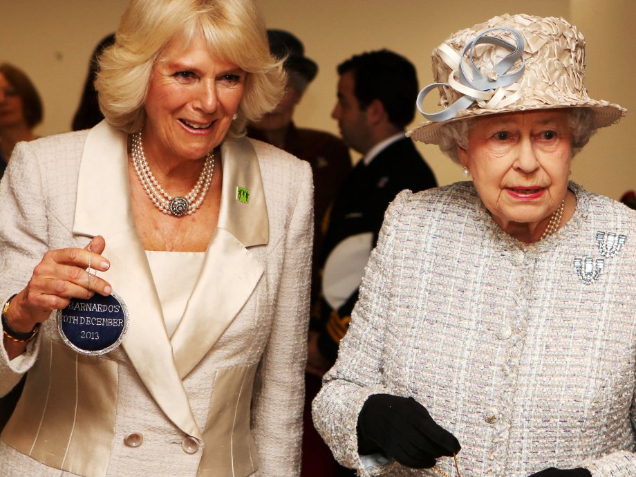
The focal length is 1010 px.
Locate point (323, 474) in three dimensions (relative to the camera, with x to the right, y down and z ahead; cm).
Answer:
(2, 98, 419)

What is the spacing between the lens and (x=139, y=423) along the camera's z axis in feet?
6.90

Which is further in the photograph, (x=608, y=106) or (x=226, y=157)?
(x=226, y=157)

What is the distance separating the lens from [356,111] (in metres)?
4.06

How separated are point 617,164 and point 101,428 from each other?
293cm

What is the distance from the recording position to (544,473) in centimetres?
177

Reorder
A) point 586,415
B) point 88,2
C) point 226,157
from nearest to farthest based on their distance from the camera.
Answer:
point 586,415 < point 226,157 < point 88,2

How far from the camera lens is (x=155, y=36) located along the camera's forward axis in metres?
2.12

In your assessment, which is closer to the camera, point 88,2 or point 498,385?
point 498,385

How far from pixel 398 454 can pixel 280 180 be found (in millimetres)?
787

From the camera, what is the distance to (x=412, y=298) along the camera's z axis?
6.67 feet

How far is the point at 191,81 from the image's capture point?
2.14 metres

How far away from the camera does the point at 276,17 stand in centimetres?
495

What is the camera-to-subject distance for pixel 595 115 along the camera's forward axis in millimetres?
1971

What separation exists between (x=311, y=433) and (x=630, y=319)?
245 centimetres

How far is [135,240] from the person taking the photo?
2.14m

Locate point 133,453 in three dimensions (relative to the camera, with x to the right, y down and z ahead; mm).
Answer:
(-380, 443, 2098)

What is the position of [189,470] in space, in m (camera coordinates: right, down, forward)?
(-0.27, 0.48, 2.11)

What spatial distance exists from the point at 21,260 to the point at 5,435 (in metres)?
0.40

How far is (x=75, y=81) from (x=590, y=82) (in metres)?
2.58

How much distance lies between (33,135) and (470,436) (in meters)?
3.71

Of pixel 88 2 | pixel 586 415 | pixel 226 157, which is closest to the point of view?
pixel 586 415
